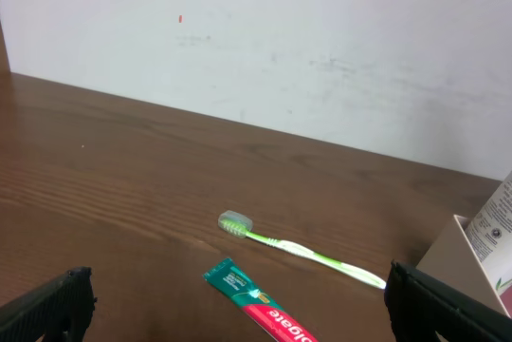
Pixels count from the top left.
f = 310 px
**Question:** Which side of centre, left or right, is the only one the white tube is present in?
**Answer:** Right.

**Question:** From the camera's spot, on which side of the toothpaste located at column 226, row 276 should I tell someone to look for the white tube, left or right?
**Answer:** Right.

